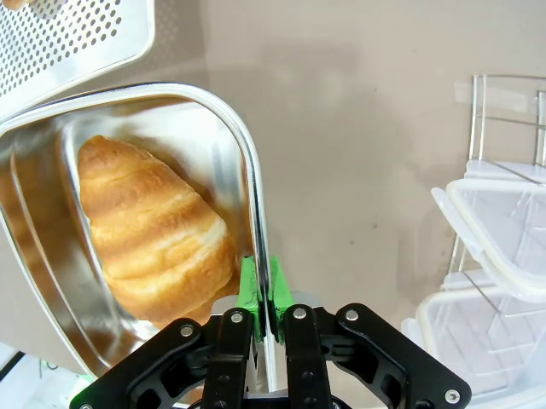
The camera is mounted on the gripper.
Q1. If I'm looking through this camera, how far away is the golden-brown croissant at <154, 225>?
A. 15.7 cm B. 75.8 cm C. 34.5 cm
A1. A

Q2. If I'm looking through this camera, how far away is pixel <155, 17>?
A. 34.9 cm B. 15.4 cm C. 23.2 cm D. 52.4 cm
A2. C

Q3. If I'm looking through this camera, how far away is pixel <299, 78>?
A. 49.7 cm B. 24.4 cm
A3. B

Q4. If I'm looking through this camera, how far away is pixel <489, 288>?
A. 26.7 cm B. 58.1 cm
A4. A

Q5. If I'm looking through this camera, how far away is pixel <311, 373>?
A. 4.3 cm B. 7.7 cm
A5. B

